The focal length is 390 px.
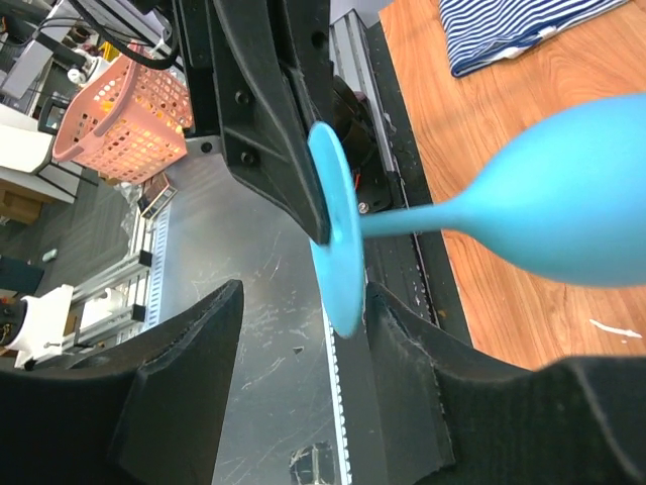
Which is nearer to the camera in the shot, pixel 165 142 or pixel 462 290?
pixel 462 290

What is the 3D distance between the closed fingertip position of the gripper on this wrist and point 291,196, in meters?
0.04

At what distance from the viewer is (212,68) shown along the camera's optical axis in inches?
7.17

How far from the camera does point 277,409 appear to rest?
0.46 m

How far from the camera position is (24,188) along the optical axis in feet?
10.47

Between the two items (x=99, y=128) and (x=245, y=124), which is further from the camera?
(x=99, y=128)

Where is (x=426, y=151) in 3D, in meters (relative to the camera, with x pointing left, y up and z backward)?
(-0.130, 0.108, -0.479)

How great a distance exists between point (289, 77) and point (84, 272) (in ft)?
9.80

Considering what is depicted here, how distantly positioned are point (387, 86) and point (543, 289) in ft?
1.18

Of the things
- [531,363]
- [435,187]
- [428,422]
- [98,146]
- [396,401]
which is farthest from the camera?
[98,146]

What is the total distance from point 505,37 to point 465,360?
49.6 cm

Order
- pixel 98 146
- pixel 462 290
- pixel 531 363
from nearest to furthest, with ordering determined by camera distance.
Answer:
pixel 531 363 < pixel 462 290 < pixel 98 146

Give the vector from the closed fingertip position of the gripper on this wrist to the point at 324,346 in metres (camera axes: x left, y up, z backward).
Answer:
(-0.012, -0.104, -0.309)

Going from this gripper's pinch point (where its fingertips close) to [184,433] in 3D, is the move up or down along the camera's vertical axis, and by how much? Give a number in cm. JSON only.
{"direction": "down", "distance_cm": 2.3}

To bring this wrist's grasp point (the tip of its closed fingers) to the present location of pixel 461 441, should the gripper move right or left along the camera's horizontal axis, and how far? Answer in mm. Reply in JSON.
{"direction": "right", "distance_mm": 27}

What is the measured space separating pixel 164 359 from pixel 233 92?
5.24 inches

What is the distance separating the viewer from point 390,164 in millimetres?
503

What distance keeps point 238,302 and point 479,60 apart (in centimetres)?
45.8

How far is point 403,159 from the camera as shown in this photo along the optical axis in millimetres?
502

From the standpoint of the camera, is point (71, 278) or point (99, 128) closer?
point (99, 128)

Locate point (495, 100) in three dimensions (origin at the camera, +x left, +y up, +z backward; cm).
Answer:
(-20.1, 16.0, -44.8)

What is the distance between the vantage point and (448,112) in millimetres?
481

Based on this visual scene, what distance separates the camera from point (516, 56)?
1.464 feet

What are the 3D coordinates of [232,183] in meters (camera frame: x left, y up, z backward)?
(0.154, 0.099, -0.692)

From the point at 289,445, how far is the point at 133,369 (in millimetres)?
425

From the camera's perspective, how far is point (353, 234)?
0.12 meters

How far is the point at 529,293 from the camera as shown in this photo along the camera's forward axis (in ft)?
1.17
